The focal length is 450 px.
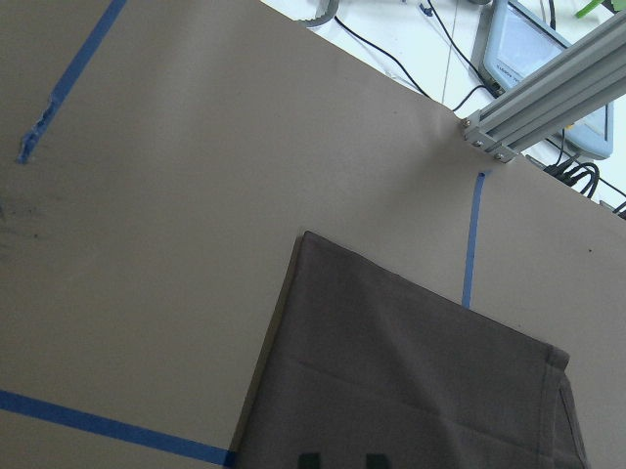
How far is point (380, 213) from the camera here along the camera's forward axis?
0.438 metres

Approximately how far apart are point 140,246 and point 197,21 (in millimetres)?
219

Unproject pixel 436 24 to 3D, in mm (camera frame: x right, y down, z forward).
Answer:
(200, -345, 737)

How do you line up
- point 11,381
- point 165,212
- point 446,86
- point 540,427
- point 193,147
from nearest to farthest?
point 11,381
point 165,212
point 193,147
point 540,427
point 446,86

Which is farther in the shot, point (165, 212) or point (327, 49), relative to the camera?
point (327, 49)

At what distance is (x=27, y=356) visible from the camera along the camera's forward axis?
11.10 inches

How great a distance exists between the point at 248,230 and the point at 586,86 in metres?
0.330

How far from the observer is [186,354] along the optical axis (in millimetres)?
323

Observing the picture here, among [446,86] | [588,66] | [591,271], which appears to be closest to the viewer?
[588,66]

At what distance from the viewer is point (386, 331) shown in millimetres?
400

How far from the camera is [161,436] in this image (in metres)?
0.301

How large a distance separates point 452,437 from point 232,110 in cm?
34.4

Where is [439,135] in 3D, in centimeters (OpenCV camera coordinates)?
(14.0, -11.3, 50.5)

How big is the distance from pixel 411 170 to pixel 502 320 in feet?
0.590

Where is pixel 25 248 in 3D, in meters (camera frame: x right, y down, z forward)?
(-0.190, 0.008, 0.299)

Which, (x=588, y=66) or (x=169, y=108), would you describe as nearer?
(x=169, y=108)

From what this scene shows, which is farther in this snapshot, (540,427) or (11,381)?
(540,427)

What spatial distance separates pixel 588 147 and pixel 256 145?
63.4 centimetres

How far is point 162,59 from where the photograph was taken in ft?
1.263

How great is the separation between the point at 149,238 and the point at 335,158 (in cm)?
18.9

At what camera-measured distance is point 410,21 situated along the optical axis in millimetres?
712

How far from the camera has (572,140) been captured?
29.77 inches

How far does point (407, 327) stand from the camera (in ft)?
1.347
